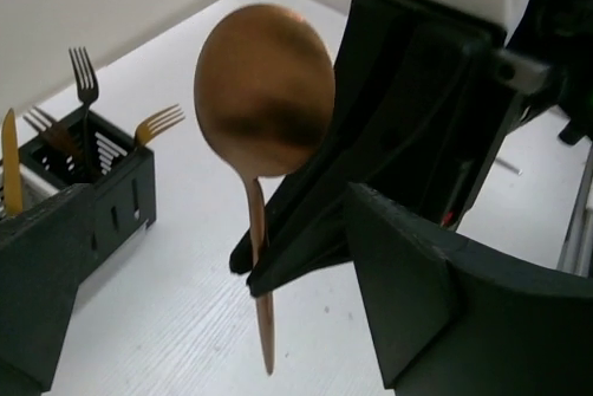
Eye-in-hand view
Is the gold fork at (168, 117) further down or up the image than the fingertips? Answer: The gold fork at (168, 117) is further up in the image.
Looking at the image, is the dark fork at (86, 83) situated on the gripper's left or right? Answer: Left for the dark fork at (86, 83).
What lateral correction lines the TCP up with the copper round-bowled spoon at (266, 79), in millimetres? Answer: Around 16 mm to the right.
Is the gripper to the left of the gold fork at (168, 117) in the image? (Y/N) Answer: N.
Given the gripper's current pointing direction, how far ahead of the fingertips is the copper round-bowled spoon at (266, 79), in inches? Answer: 1.0 in or so.
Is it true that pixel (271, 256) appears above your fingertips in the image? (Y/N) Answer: N.
